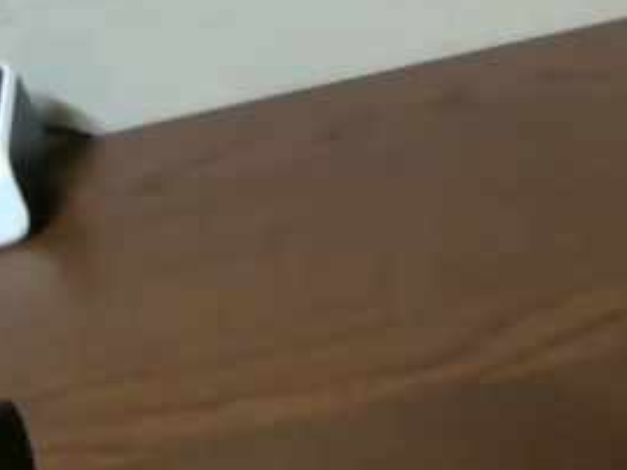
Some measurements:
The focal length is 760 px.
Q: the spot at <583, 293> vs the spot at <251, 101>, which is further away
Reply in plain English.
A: Checking the spot at <583, 293> against the spot at <251, 101>, the farther from the camera turns out to be the spot at <251, 101>.
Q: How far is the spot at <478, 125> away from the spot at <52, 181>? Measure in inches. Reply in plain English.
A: As the crow flies, the spot at <478, 125> to the spot at <52, 181> is 12.3 inches.
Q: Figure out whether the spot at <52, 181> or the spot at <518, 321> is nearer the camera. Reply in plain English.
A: Out of the spot at <518, 321> and the spot at <52, 181>, closest to the camera is the spot at <518, 321>.
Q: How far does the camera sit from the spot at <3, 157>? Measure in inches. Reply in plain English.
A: The spot at <3, 157> sits 19.1 inches from the camera.
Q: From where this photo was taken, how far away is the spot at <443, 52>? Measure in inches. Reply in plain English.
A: The photo places the spot at <443, 52> at a depth of 23.1 inches.
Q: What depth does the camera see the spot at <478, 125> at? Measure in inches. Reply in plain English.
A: As far as I can tell, the spot at <478, 125> is 19.1 inches from the camera.
